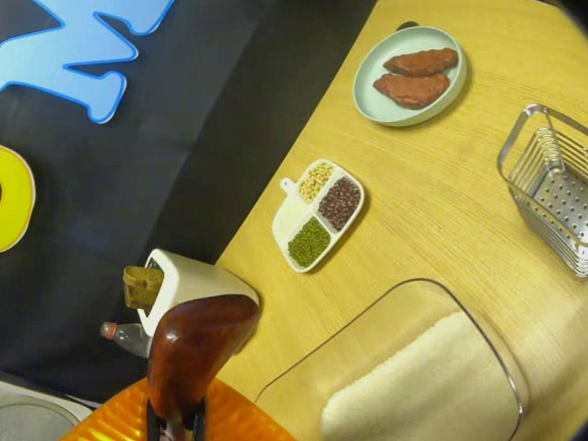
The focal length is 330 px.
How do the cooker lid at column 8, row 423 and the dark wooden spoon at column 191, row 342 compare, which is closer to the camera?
dark wooden spoon
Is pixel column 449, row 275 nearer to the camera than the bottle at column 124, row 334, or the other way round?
pixel column 449, row 275
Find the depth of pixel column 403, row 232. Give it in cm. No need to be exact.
38
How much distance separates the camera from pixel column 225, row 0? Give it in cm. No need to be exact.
45
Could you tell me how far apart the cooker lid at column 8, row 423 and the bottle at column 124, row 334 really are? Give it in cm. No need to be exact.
27
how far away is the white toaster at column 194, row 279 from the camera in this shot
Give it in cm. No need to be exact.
44
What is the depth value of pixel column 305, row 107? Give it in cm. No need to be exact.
60
